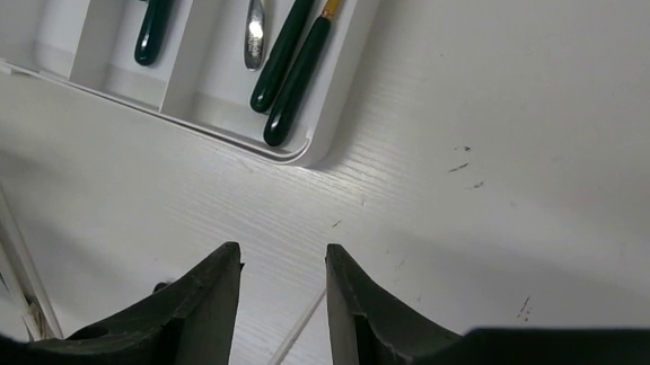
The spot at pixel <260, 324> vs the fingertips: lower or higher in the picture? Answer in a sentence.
The spot at pixel <260, 324> is lower in the picture.
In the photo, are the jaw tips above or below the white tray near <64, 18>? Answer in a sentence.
In the photo, the jaw tips are below the white tray near <64, 18>.
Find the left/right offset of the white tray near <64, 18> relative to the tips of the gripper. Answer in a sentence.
Relative to the jaws, the side-to-side position of the white tray near <64, 18> is 18.0cm to the left.
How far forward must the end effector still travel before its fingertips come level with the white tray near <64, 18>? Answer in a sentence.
Measured along the approach axis, the fingertips are short of the white tray near <64, 18> by 24.7cm.
